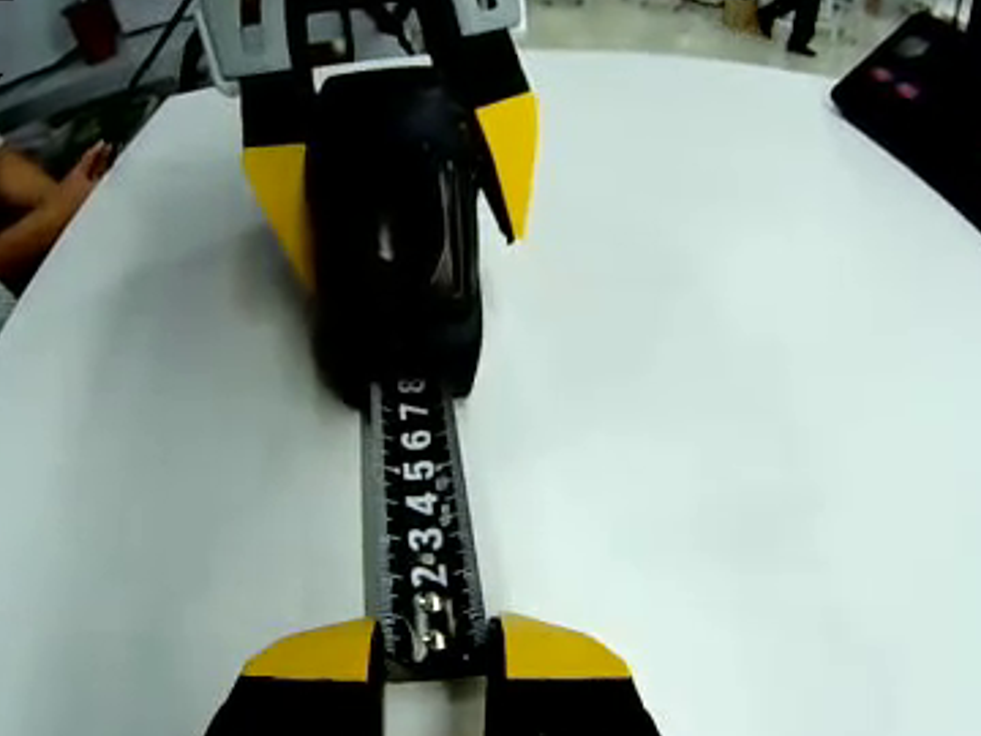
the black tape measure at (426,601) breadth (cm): 2.4
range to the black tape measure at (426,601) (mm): 119
